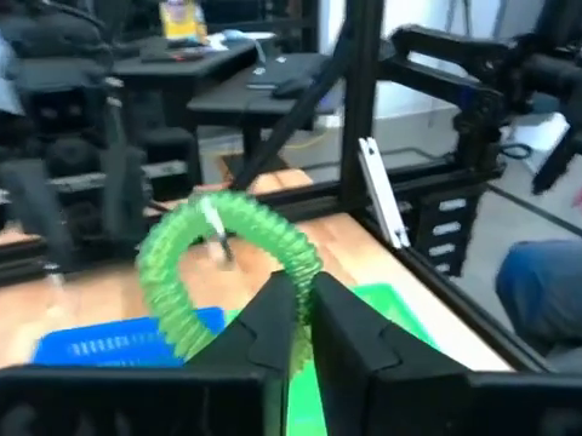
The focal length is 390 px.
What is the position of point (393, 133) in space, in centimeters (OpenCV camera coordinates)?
(79.3, -66.0, 315.6)

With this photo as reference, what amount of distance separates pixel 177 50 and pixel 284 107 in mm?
399

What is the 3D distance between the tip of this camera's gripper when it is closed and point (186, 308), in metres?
0.034

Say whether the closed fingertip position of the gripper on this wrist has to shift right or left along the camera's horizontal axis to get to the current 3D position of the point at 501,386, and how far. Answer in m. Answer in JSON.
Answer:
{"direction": "right", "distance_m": 0.018}

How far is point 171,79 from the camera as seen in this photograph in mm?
880

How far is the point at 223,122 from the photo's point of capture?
2.952ft

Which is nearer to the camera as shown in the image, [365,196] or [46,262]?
[46,262]

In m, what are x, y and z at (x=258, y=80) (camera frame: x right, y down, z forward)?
(-0.085, -0.354, 1.010)

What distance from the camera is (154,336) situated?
331mm

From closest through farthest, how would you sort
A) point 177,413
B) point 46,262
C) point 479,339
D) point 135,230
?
point 177,413, point 135,230, point 479,339, point 46,262

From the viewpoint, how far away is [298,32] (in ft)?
10.001

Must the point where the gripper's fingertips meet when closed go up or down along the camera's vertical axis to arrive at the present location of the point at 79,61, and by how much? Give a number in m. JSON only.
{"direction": "up", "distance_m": 0.138}

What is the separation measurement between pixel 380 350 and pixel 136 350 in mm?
321

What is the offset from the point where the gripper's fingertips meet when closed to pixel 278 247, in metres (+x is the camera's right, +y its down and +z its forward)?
(-0.005, -0.012, 0.002)

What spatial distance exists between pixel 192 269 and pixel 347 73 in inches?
12.19

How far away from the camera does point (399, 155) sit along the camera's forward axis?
277.6 cm

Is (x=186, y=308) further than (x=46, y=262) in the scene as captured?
No

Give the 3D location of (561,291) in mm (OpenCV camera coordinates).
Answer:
(459, 125, 701)

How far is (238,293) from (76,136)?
238 mm

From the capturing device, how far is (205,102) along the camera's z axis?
918mm

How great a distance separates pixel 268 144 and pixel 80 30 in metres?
0.254

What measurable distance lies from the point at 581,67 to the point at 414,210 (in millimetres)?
267

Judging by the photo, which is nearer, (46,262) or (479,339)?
(479,339)

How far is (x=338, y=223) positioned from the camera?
0.571 m

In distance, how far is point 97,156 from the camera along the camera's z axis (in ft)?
0.995

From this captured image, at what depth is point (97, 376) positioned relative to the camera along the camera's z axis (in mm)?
33

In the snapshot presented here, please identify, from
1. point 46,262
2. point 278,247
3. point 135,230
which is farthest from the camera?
point 46,262
